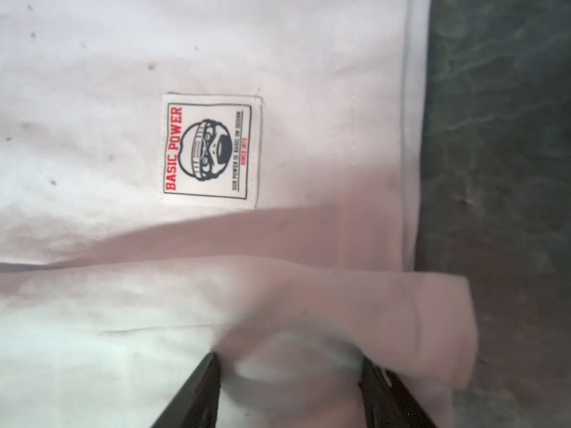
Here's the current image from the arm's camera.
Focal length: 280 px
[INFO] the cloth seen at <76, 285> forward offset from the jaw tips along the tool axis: 0.5 inches
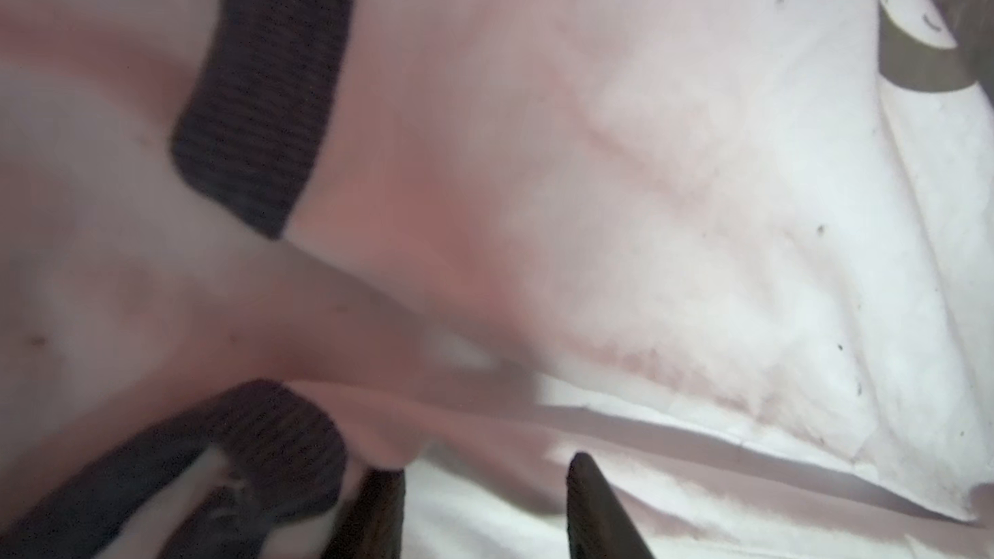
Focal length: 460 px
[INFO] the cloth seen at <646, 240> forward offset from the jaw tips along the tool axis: 1.3 inches
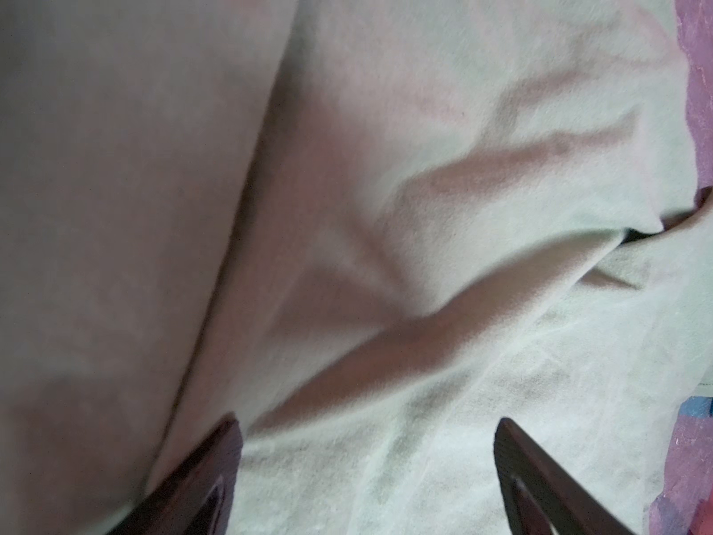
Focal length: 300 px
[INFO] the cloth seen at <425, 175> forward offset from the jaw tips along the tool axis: 2.3 inches
